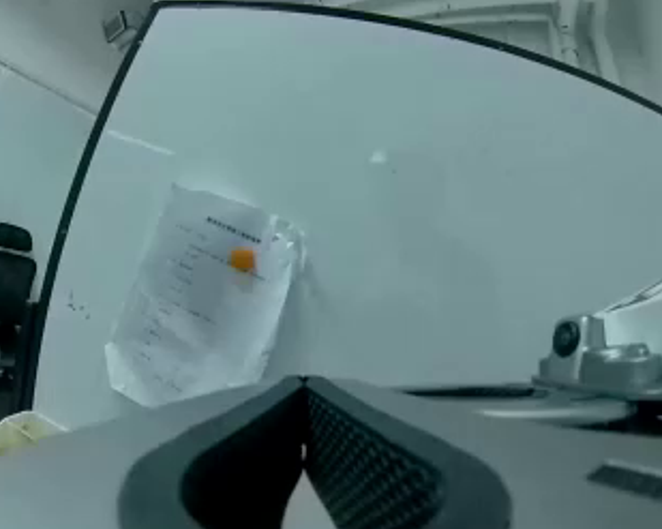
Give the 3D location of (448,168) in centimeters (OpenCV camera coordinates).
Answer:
(16.5, -13.0, 42.4)

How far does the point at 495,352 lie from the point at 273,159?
0.389 m

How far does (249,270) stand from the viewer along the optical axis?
397 millimetres

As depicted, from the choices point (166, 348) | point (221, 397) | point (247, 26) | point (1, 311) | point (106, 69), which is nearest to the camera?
point (221, 397)

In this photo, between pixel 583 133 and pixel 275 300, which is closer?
pixel 275 300

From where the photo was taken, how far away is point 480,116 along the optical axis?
435mm

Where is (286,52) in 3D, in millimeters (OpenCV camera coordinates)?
(-65, -328, 430)

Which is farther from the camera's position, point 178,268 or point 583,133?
point 583,133

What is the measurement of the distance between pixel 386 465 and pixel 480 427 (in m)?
0.025

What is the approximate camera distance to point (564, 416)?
0.300ft

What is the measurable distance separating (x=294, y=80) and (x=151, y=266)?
0.337 m

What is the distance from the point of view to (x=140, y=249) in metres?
0.393

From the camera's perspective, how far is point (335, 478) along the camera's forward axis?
96 mm

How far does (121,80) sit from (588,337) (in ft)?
2.095

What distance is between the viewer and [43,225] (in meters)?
1.954

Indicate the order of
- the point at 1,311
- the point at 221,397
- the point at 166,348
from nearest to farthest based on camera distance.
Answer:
1. the point at 221,397
2. the point at 166,348
3. the point at 1,311

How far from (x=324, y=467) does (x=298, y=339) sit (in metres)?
0.297

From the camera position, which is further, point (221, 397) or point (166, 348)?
point (166, 348)

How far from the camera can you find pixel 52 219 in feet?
6.583

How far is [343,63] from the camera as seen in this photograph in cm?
43.3

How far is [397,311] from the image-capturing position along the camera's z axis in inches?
15.88

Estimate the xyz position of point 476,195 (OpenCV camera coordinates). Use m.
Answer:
(0.202, -0.090, 0.422)

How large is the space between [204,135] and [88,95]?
2.800m
